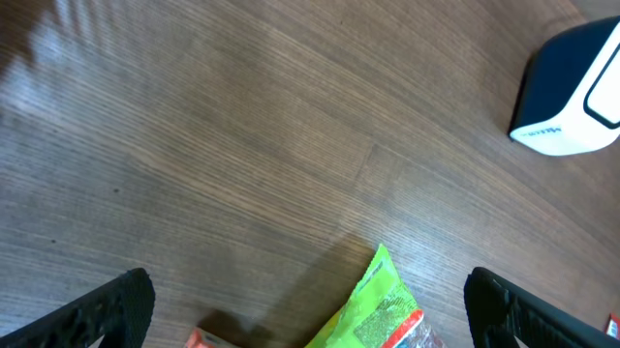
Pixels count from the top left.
<question>How much distance separates the camera from the point at (109,38) in centimeters?</question>
<answer>19.7 cm.</answer>
<question>which is nearer, the point at (536,144) or the green snack packet @ (387,309)</question>
<answer>The green snack packet @ (387,309).</answer>
<question>Estimate depth: the point at (89,161). Use centimeters.</question>
<answer>19.6 cm.</answer>
<question>Please tell me the depth of the point at (569,184) as seen from the camera. Use centimeters.</question>
<answer>39.6 cm.</answer>
<question>Next, the distance between the point at (569,184) and the green snack packet @ (387,309). Use centimeters.</question>
<answer>31.3 cm.</answer>
<question>The point at (368,52) is how far from the camera in centimeters?</question>
<answer>27.1 cm.</answer>
<question>I need to know which of the point at (237,242) and the point at (418,16) is farther from the camera.</question>
<answer>The point at (418,16).</answer>
